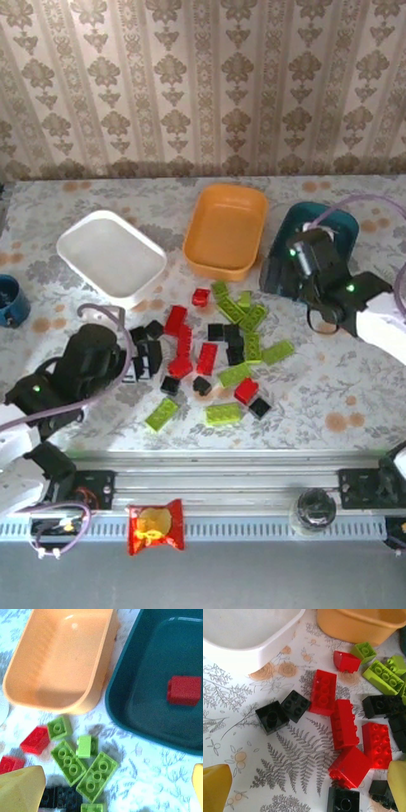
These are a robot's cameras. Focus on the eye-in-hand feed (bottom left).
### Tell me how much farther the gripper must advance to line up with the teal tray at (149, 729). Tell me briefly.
14.7 cm from the fingertips.

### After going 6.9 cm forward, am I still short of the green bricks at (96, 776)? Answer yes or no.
Yes

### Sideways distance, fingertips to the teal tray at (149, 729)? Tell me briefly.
Best guess: 5.0 cm right.

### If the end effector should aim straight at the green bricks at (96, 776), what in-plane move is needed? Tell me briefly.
Needs 2.9 cm left and 11.6 cm down to point at the green bricks at (96, 776).

